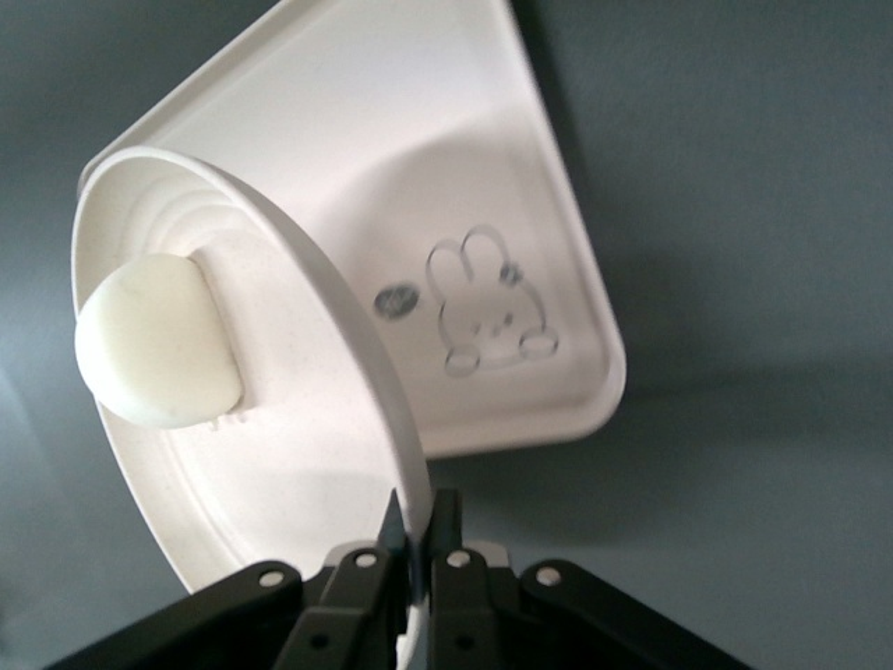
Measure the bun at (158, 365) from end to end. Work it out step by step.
Physical size ≈ 6.2 cm
Opposite edges: (124, 264), (179, 428)
Size in pixels = √((179 - 124)² + (428 - 264)²) = 173 px
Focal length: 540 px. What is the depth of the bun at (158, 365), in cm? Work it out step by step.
Depth = focal length · physical size / size in pixels = 540 · 6.2 / 173 = 19.4 cm
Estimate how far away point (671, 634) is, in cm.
9.3
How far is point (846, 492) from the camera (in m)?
0.21
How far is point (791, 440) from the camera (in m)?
0.21
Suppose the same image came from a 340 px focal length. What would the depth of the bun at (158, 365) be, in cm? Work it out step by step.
Depth = focal length · physical size / size in pixels = 340 · 6.2 / 173 = 12.2 cm
